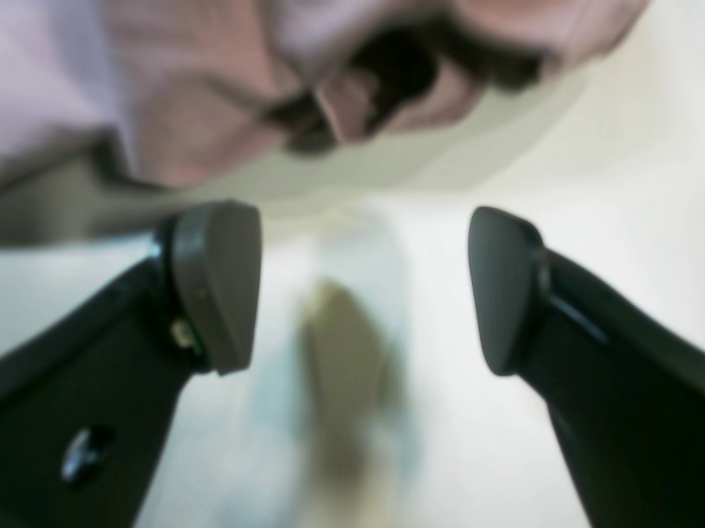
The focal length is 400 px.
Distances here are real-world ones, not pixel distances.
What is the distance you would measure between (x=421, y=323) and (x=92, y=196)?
0.120 m

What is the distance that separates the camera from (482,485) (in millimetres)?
125

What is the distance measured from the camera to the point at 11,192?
13.9cm

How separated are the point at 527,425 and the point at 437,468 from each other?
0.033 meters

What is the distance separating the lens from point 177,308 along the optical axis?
7.8cm

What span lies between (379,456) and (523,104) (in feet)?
0.446

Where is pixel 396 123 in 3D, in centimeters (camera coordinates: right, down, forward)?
(1.6, -5.1, 14.5)

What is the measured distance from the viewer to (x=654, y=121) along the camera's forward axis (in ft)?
0.498

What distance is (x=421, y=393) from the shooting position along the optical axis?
13.0 centimetres

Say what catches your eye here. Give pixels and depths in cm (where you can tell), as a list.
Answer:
- t-shirt (114, 87)
- bare table (664, 182): 14.7 cm

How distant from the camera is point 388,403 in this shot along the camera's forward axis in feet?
0.425

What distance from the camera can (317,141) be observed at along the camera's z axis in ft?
0.476

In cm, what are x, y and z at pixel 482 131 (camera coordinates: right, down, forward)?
(4.9, -4.9, 14.8)

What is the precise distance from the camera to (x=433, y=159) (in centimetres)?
14.6
